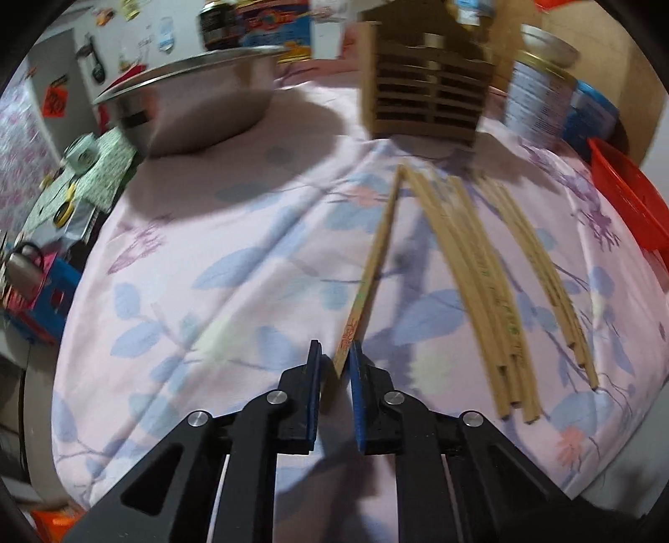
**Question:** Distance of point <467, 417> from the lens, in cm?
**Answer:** 6.5

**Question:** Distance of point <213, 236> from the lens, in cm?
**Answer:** 17.3

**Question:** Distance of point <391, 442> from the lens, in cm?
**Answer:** 6.5

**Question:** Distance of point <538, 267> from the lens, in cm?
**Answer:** 15.9

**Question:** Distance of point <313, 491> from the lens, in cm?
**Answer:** 8.9

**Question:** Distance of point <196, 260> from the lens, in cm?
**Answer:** 16.2

